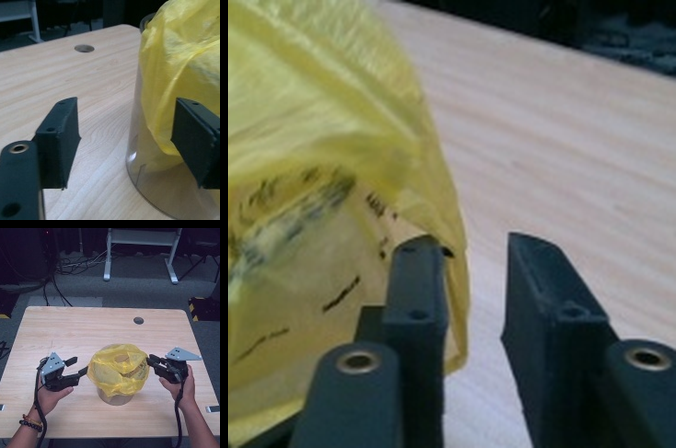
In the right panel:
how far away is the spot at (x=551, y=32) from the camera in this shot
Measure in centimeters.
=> 177.1 centimeters.
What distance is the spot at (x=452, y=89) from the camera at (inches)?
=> 17.3 inches.
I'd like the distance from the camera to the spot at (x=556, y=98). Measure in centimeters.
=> 42.7 centimeters.
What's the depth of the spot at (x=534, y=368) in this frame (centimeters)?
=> 8.2 centimeters.
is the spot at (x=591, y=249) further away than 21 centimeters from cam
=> Yes.
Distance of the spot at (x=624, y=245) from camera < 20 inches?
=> Yes.
